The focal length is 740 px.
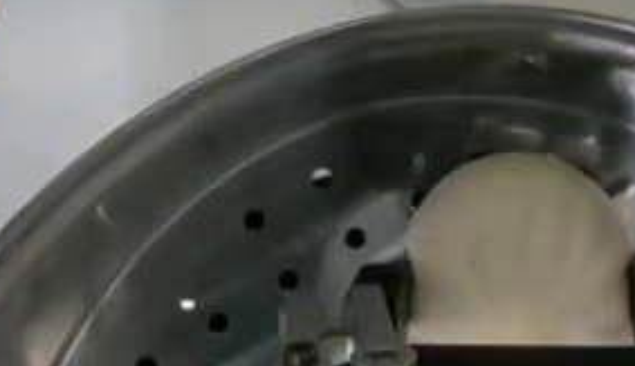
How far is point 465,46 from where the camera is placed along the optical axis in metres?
0.24

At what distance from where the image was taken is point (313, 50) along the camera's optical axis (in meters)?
0.25

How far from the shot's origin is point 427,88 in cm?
25.1

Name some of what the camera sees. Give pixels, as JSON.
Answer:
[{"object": "perforated floor", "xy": [187, 335]}, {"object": "baozi", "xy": [517, 243]}]

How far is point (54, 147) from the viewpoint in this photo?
42.1 centimetres

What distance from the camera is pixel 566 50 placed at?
9.27 inches

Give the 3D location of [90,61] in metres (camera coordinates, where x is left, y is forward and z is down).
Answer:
(0.117, 0.423, -0.066)

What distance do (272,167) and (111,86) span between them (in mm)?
187

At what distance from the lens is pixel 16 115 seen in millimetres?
427

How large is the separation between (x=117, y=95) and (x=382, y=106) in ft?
0.68

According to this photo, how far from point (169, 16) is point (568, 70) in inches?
9.80

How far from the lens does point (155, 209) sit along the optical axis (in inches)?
10.30

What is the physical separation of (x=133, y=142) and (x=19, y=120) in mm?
200

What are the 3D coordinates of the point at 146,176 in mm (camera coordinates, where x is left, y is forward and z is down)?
(53, 256, -3)

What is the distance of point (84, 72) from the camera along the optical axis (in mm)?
423
